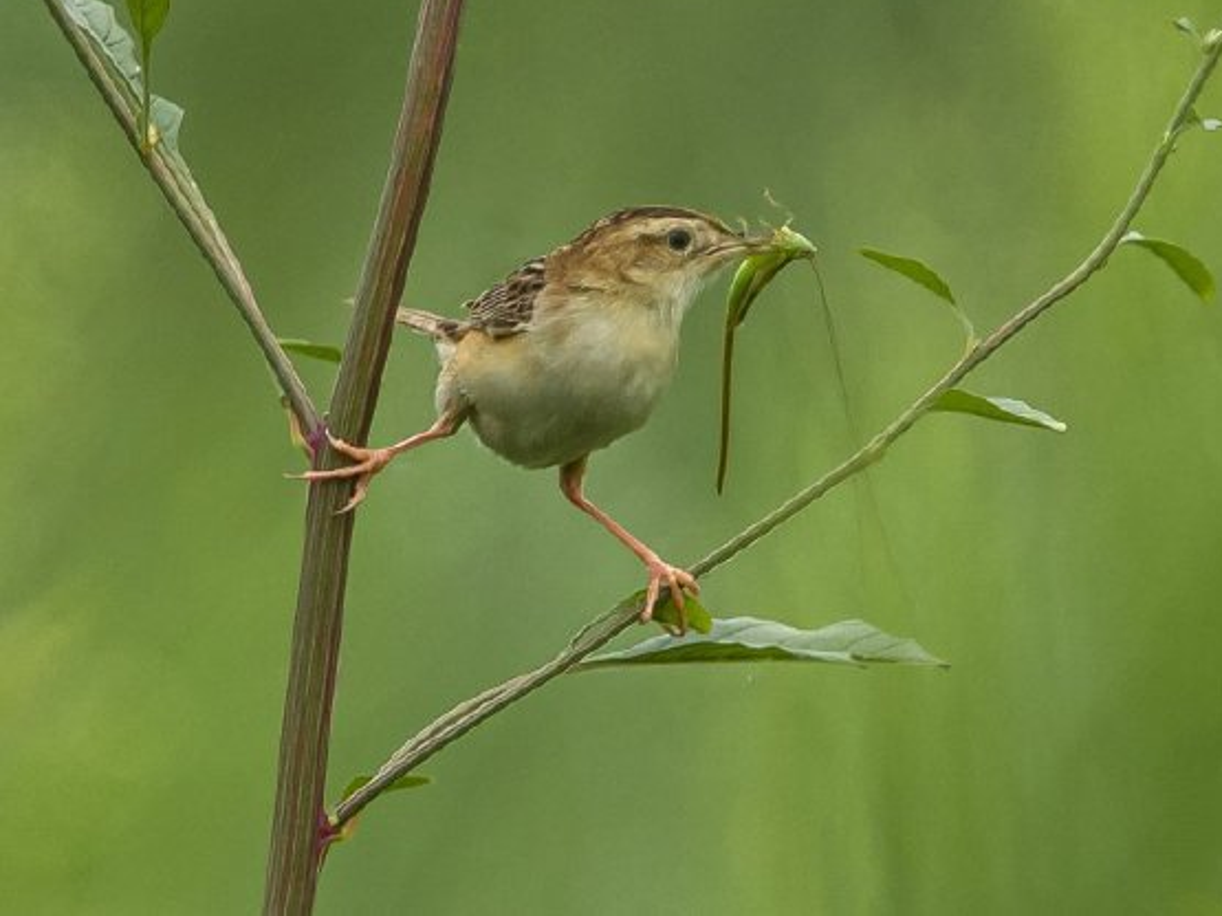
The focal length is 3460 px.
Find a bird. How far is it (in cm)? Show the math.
Position in the image: (571, 360)
Endpoints: (342, 509), (716, 219)
Size in the image = sqrt((716 - 342)^2 + (509 - 219)^2) = 473 px
True size: about 9.3 cm
Distance from the camera = focal length * true size / size in the image = 3460 * 9.3 / 473 = 68.0 cm
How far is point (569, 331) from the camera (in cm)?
68.6
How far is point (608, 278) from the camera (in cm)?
70.3
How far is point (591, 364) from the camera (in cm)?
65.9
